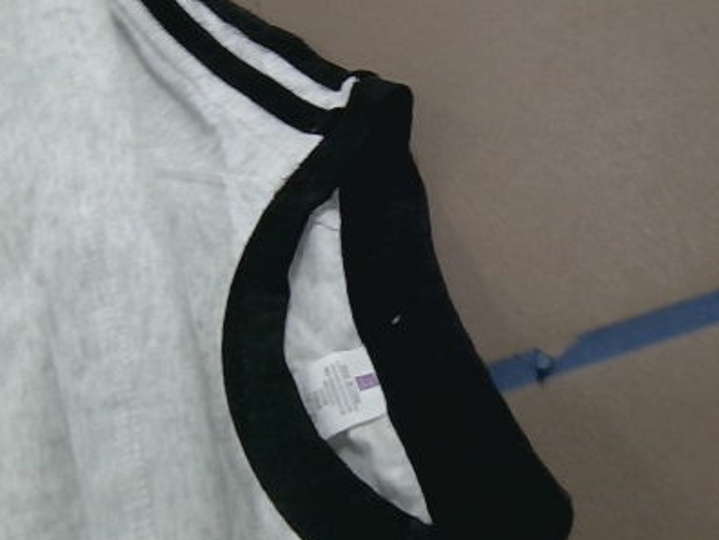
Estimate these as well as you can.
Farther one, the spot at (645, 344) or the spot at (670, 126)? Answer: The spot at (670, 126) is further.
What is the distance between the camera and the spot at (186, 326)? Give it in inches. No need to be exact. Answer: About 10 inches.
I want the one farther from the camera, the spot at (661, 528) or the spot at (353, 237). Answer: The spot at (353, 237), by depth.
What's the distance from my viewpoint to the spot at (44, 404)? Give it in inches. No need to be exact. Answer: Close to 10 inches.
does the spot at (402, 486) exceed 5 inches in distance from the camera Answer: Yes
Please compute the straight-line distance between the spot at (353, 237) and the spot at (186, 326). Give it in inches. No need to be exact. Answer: Best guess: 2 inches.
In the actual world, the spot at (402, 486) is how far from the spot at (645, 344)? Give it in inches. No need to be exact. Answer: Approximately 3 inches.
